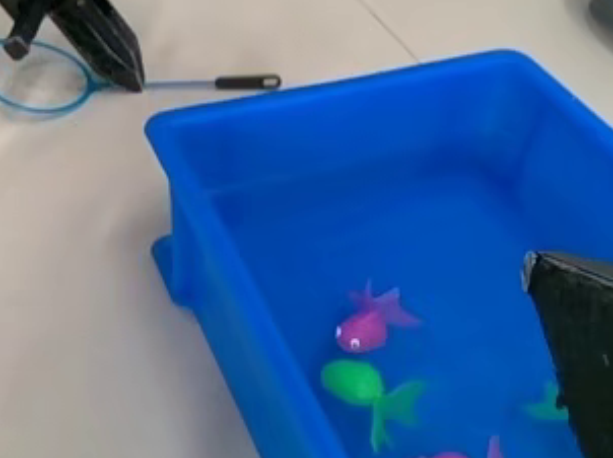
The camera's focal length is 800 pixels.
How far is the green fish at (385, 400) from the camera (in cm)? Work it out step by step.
Physical span ≈ 3.0 cm
Opposite edges: (354, 360), (403, 423)
Apparent span = sqrt((403 - 354)^2 + (423 - 360)^2) = 80 px
Distance = focal length * physical span / apparent span = 800 * 3.0 / 80 = 30.0 cm
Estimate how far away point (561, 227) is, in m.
0.37
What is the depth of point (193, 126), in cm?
33.9
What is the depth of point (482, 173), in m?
0.41
